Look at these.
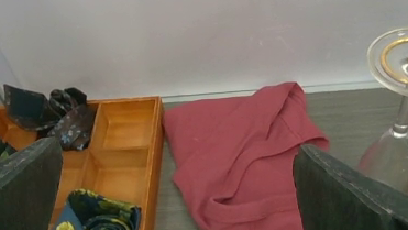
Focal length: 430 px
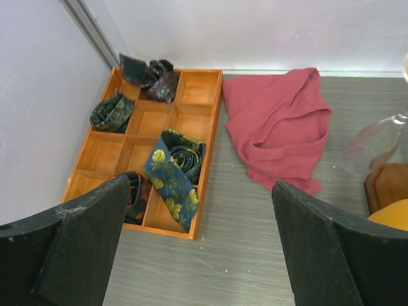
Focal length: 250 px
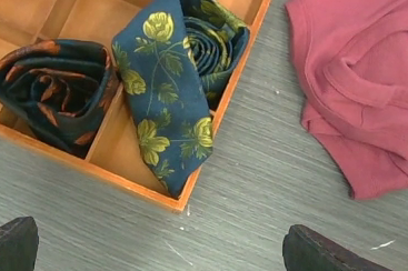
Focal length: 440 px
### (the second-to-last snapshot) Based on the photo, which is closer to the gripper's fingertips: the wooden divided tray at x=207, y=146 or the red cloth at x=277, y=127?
The wooden divided tray

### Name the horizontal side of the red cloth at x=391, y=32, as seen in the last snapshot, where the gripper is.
Left

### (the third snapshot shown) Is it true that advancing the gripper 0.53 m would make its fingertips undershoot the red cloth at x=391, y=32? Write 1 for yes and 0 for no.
0

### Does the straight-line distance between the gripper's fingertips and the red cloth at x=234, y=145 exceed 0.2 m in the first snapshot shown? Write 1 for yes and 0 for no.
1

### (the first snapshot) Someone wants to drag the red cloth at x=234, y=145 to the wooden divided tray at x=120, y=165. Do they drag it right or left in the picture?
Left

